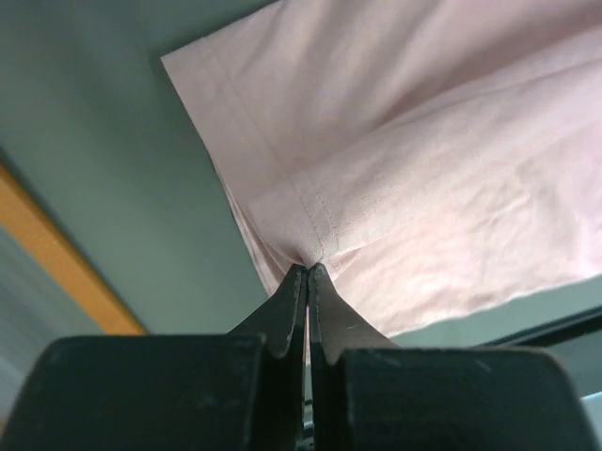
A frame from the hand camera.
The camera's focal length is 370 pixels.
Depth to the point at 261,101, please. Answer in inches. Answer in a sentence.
The distance from the camera to the point at 261,101 is 8.5 in.
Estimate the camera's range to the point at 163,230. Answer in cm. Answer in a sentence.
The distance from the camera to the point at 163,230 is 25.5 cm.
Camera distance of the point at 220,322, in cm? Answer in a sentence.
The estimated depth of the point at 220,322 from the camera is 30.8 cm.
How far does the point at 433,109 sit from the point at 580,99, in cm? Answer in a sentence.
The distance from the point at 580,99 to the point at 433,109 is 9.6 cm.
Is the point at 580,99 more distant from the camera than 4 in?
yes
